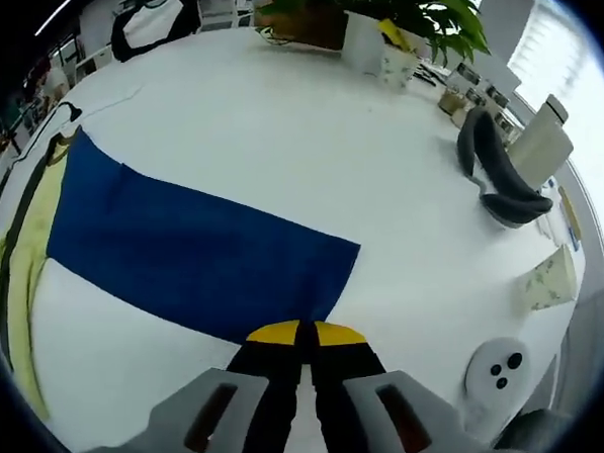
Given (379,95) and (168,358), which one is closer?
(168,358)

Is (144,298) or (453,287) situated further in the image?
(453,287)

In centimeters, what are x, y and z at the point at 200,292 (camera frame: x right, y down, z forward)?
(-6.6, 4.3, 12.4)

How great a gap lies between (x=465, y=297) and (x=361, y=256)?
0.365 feet

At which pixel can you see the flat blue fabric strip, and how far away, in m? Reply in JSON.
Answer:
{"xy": [188, 254], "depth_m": 0.134}

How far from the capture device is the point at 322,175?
183mm

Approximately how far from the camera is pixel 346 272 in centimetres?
14.1

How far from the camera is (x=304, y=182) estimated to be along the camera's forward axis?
17.7 cm

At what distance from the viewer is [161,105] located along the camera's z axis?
22.2cm

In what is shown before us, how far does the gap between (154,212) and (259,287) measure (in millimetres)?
106

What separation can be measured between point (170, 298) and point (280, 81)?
31.1 centimetres

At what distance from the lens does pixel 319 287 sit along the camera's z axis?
0.134m

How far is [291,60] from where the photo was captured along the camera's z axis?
327 mm

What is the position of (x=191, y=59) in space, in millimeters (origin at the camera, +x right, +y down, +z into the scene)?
(-254, -379, 324)

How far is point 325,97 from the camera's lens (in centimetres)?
25.4

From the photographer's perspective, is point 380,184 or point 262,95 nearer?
point 380,184

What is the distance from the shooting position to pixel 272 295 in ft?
0.425

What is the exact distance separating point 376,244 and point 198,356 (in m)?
0.150
